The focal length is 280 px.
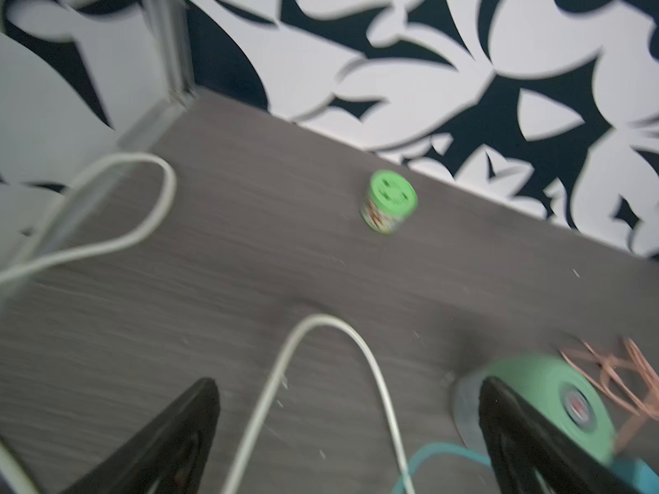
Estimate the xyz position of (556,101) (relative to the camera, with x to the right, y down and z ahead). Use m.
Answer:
(0.358, -0.215, 0.409)

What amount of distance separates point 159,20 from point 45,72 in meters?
0.169

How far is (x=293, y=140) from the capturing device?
450 millimetres

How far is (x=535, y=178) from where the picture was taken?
1.682 feet

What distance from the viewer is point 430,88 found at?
427 mm

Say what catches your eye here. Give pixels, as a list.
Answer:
- white cord (319, 319)

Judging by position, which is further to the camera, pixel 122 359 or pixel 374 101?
pixel 374 101

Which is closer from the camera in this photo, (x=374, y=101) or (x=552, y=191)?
(x=374, y=101)

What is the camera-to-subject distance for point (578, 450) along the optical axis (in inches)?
2.46

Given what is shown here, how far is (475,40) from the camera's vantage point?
0.369 m

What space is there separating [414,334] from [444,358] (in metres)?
0.041

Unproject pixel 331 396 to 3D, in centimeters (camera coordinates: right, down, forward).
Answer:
(0.3, 13.4, 26.9)

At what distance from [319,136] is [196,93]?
8.05 inches

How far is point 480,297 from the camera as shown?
382 mm

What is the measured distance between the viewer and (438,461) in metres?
0.264

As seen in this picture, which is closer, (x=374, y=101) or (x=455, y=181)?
(x=374, y=101)

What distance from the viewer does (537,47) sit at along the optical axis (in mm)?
363

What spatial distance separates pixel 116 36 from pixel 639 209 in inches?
36.38
